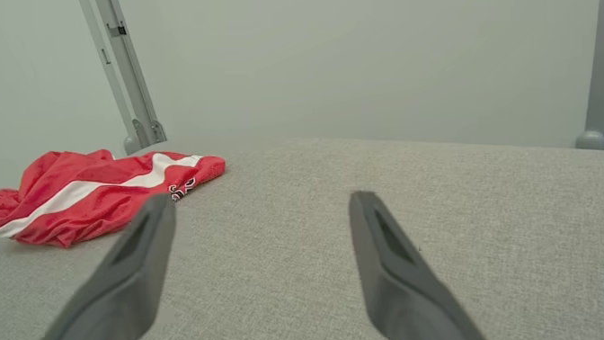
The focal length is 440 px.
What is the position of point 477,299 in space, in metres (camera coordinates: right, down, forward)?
(0.105, 0.078, 0.280)

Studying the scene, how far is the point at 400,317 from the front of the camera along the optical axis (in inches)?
3.29

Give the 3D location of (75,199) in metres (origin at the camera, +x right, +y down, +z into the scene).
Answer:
(-0.237, 0.031, 0.439)

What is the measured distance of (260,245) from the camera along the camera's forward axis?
362 mm

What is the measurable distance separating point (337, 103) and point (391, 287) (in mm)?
838

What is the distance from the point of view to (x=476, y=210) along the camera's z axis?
36.0 cm

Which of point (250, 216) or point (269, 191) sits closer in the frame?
point (250, 216)

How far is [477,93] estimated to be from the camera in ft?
2.546

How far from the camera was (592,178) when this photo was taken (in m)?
0.381

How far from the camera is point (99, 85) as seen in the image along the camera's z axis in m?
0.980

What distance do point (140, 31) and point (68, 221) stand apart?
78.4 cm

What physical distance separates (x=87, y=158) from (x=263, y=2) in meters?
0.521

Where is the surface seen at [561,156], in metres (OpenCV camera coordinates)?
(0.232, -0.012, 0.427)

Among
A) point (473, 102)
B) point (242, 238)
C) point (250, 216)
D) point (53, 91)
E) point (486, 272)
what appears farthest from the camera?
point (53, 91)

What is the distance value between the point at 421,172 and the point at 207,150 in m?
0.277

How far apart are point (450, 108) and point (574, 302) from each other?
580mm

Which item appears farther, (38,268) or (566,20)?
(566,20)

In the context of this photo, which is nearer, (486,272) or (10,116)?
(486,272)

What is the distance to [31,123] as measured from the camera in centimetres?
83.5

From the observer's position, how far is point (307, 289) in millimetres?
308

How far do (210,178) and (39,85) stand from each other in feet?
1.958

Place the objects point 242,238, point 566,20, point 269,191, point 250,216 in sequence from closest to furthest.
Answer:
point 242,238 → point 250,216 → point 269,191 → point 566,20

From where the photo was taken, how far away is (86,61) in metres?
0.946
